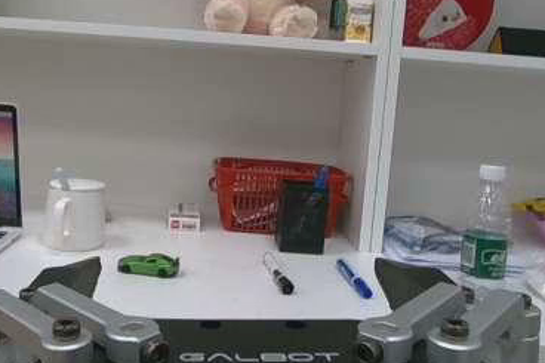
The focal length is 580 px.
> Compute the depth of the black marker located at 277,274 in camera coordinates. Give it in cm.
about 77.4 cm
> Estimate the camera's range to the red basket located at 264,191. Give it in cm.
about 102.0 cm
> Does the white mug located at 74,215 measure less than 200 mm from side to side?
yes
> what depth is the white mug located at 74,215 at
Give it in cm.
about 84.2 cm
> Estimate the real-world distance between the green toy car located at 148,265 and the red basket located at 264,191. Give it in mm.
about 320 mm
